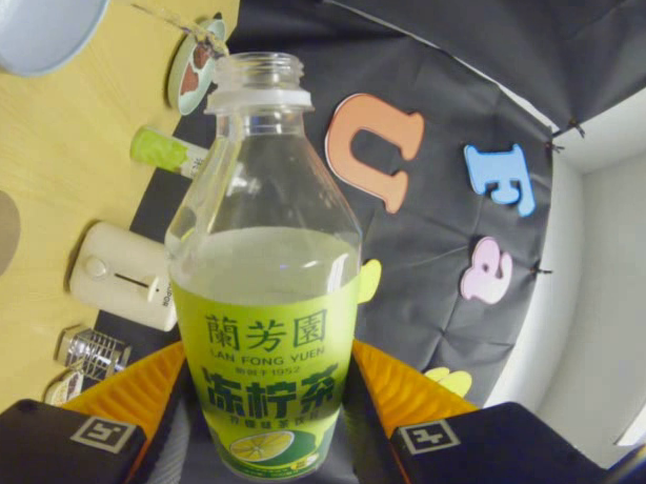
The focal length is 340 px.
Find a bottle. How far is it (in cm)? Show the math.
Location: (262, 233)
Edges: (170, 266), (359, 266)
Size in pixels = 359 - 170 = 189 px
True size ≈ 5.7 cm
Distance = focal length × true size / size in pixels = 340 × 5.7 / 189 = 10.3 cm
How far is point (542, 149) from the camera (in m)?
1.01
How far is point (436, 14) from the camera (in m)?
0.75
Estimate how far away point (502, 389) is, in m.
0.93
